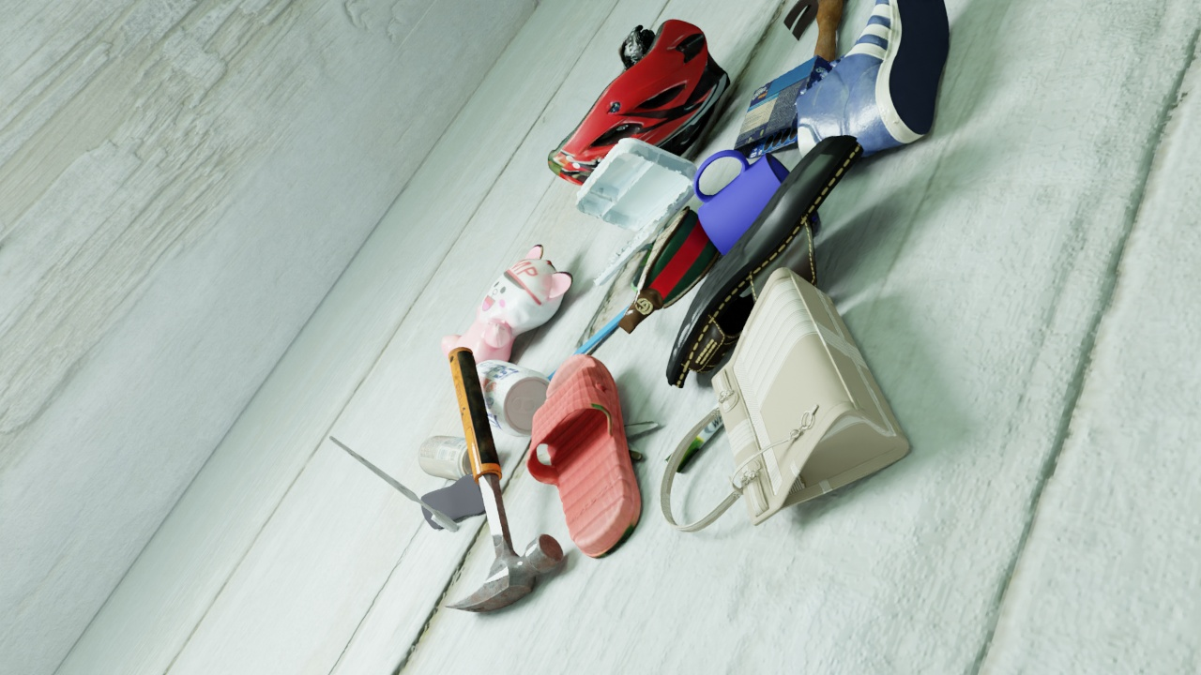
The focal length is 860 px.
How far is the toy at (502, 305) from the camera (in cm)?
118.5
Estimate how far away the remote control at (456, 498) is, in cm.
99.9
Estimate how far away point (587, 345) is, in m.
1.00
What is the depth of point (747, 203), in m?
0.78
